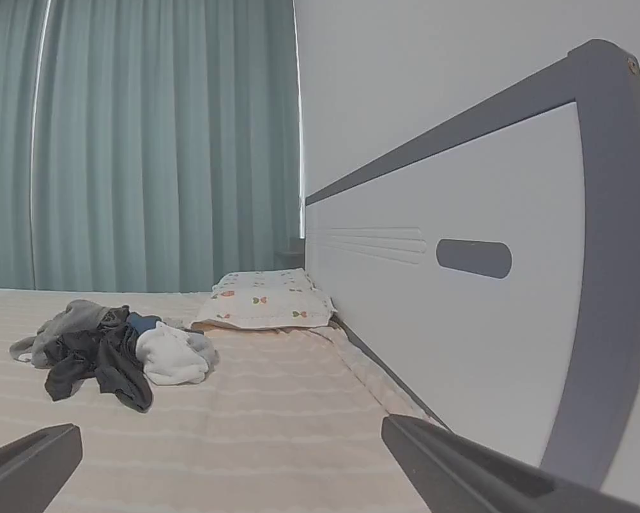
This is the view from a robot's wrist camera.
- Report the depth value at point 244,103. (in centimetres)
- Approx. 182.1 cm
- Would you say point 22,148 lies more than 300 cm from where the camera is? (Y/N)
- N
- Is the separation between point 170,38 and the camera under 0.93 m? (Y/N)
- N
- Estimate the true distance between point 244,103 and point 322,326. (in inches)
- Approx. 57.3 in
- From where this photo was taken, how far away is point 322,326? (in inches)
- Approx. 38.2 in
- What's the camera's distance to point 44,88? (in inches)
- Approx. 58.8 in
